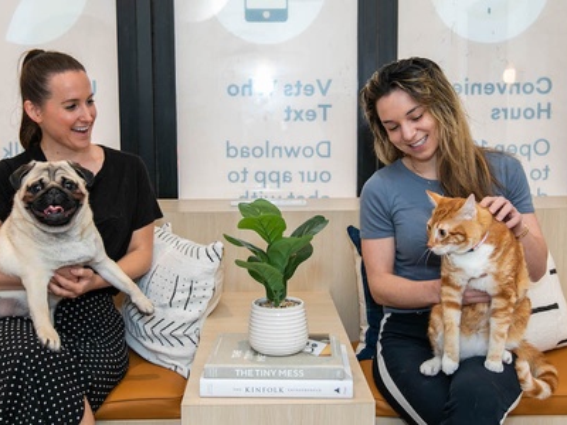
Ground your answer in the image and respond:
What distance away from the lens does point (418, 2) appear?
3.39m

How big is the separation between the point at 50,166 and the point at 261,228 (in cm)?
70

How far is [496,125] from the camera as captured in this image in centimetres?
345

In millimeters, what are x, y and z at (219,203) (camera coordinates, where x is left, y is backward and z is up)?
(309, -3223, 44)

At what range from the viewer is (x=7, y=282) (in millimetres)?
2124

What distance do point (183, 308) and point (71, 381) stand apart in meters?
0.55

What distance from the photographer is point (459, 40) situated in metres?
3.42

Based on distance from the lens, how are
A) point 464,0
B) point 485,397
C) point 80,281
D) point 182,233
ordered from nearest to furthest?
point 485,397 → point 80,281 → point 182,233 → point 464,0

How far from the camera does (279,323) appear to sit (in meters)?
1.82

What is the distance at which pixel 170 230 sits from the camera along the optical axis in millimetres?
2728

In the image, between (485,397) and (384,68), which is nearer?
(485,397)

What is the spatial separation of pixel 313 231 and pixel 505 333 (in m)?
0.60

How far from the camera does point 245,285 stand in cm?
288

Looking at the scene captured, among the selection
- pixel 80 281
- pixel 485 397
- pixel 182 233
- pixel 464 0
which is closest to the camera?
pixel 485 397

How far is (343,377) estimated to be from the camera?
5.64 feet

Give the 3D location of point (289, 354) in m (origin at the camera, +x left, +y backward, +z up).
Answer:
(-0.02, -1.85, -0.39)

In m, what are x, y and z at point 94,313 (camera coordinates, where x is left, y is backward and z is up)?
(0.64, -2.26, -0.34)

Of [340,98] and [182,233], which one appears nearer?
[182,233]

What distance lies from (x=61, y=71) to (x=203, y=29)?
119 cm

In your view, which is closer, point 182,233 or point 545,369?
point 545,369

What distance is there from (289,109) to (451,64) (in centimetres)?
84

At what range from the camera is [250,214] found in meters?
1.97

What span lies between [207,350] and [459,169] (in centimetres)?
98
